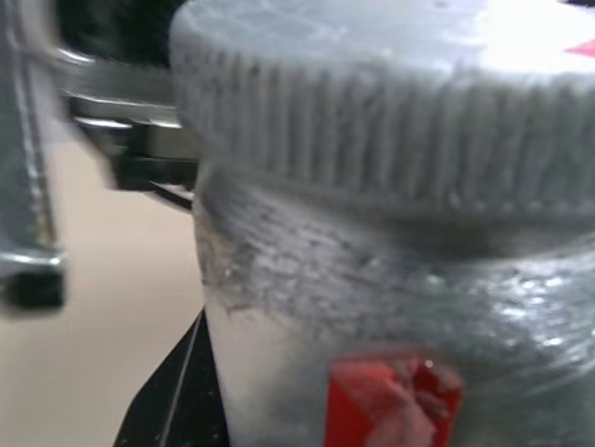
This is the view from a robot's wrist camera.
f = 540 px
Depth to the spot at x=140, y=411, please. Use meters. Return JSON. Answer: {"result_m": 0.062}
Give a pixel on a grey lid, and its distance along the optical axis in meters. Return JSON. Answer: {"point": [452, 64], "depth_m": 0.049}
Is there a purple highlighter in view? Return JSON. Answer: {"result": false}
Camera-to-spot at x=552, y=112 range (meters)? Return JSON. Answer: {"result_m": 0.048}
